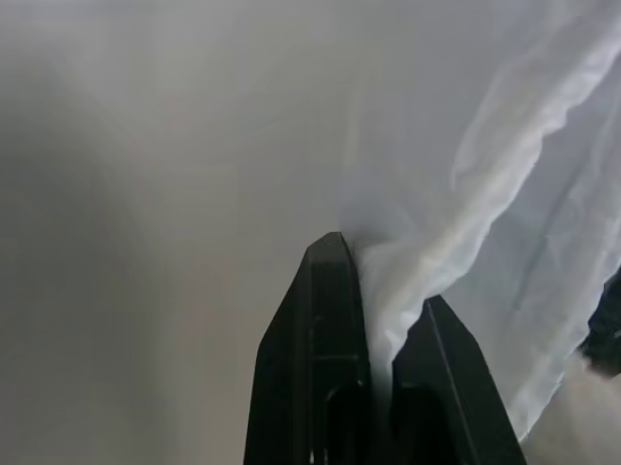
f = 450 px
What's the camera's distance to point (427, 324)? Use inches. Format: JSON
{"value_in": 2.6}
Need depth of point (313, 345) from the camera. Use inches. Format: JSON
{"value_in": 2.4}
Measure how far point (374, 421) and point (313, 345) are from each other. Use inches. Format: JSON
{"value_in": 0.5}
What's the depth of point (395, 403) in this frame? Use inches. Format: JSON
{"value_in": 2.4}
From where this photo was taken, how far away is point (342, 254)? Use inches. Format: JSON
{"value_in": 3.0}
Tell me the distance from the camera to point (374, 365). Use inches. Format: JSON
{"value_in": 2.5}
Can you tell how far point (374, 421) is from the camera? Use inches. Format: JSON
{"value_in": 2.4}
Tell me the distance from the camera to point (388, 341). Use inches. Format: JSON
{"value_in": 2.5}
